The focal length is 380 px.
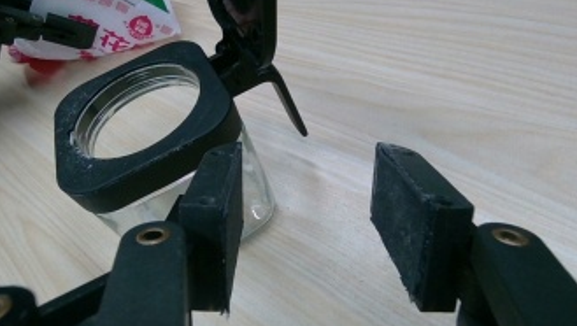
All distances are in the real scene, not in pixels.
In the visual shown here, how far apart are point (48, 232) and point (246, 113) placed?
147 mm

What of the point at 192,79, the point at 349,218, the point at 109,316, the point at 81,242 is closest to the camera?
the point at 109,316

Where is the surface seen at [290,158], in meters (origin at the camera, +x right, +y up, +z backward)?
(0.001, 0.003, -0.229)

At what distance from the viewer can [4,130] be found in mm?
314

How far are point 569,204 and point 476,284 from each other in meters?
0.14

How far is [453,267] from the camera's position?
0.250 feet

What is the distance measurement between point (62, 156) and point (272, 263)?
106 mm

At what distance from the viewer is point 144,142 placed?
0.867ft

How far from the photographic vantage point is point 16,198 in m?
0.26

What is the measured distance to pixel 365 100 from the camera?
0.807 ft

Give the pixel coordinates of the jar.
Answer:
[142, 144]

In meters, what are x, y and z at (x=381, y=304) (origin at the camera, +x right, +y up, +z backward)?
(0.040, -0.061, -0.169)

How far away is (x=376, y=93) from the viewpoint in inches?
9.78

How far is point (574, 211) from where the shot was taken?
0.581 feet

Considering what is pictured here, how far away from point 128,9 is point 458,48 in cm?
26.7

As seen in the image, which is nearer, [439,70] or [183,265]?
[183,265]

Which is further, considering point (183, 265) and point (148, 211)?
point (148, 211)

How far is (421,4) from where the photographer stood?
0.30 m
